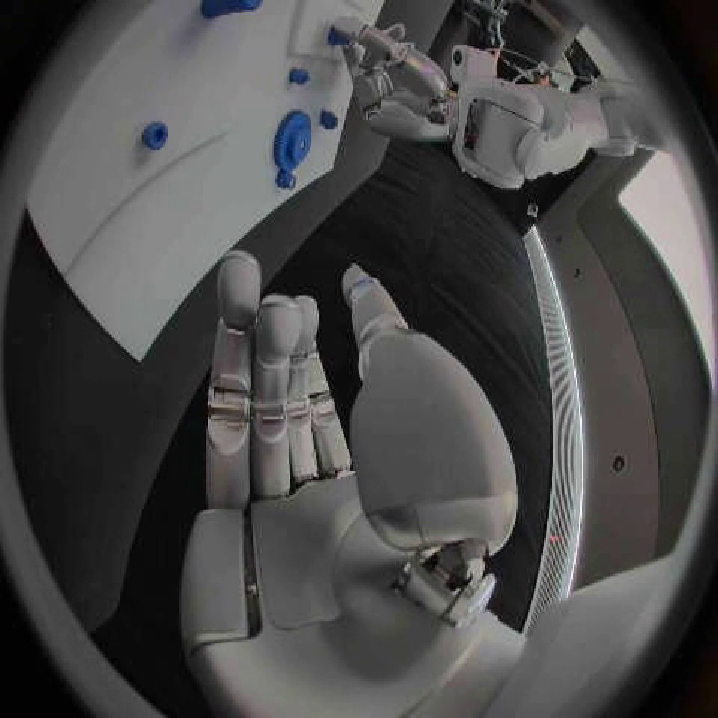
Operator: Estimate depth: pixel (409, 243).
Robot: Looking through the camera, pixel (409, 243) is about 40.6 in away.
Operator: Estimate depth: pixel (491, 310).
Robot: Looking through the camera, pixel (491, 310) is about 44.1 in away.
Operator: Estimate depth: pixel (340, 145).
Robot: Looking through the camera, pixel (340, 145) is about 11.9 in away.
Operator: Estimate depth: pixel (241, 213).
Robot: Looking through the camera, pixel (241, 213) is about 7.2 in away.
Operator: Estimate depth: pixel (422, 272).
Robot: Looking through the camera, pixel (422, 272) is about 38.7 in away.
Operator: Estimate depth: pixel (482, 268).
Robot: Looking through the camera, pixel (482, 268) is about 49.5 in away.
